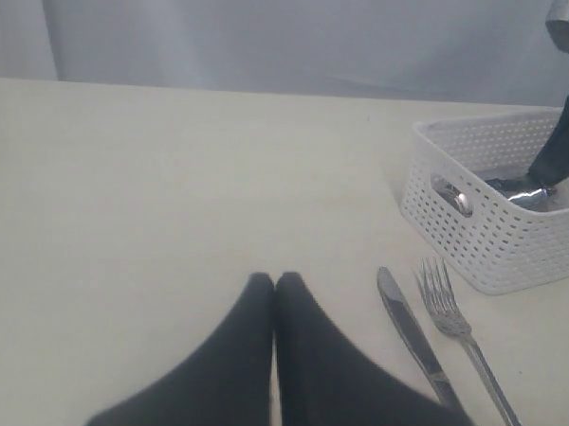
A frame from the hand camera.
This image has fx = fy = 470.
Query: Identify the one closer to the camera: the spot at pixel 261,98 or the spot at pixel 216,310. Answer in JSON.
Result: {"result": "spot at pixel 216,310"}
Query: Please tell me the depth of the spot at pixel 158,61 as seen from the camera. Measure in m. Answer in JSON.
Result: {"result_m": 0.757}
Query: Let me know the depth of the spot at pixel 418,365. Measure in m. Answer in JSON.
Result: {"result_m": 0.325}
Query: The spot at pixel 143,352 further away than the spot at pixel 163,61? Answer in JSON.
Result: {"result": false}
Query: What's the depth to the spot at pixel 353,322? Measure in m. Answer in JSON.
Result: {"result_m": 0.351}
Query: What's the 3D distance the spot at pixel 216,310 to the spot at pixel 158,61? Measure in m. Answer in JSON.
Result: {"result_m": 0.546}
Query: Please give distance of the spot at pixel 143,352 from the spot at pixel 353,322. Measure in m. Answer in JSON.
Result: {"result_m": 0.149}
